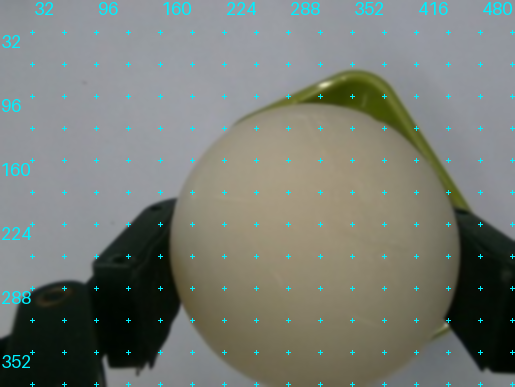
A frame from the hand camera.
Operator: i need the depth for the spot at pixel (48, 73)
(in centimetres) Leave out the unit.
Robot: 23.6
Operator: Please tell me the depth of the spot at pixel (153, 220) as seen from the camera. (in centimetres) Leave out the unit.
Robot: 8.3
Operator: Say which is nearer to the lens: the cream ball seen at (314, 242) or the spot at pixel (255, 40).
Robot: cream ball seen at (314, 242)
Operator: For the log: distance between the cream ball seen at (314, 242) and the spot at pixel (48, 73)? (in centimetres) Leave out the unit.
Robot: 24.4
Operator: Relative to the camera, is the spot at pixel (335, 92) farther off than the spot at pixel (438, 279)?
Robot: Yes
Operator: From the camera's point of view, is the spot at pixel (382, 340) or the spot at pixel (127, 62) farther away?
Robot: spot at pixel (127, 62)
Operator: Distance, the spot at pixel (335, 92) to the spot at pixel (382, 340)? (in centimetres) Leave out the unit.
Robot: 14.3
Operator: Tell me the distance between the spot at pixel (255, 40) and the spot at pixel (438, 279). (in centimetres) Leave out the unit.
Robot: 20.2
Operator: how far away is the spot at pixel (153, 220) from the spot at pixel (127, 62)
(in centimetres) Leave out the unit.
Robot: 18.7
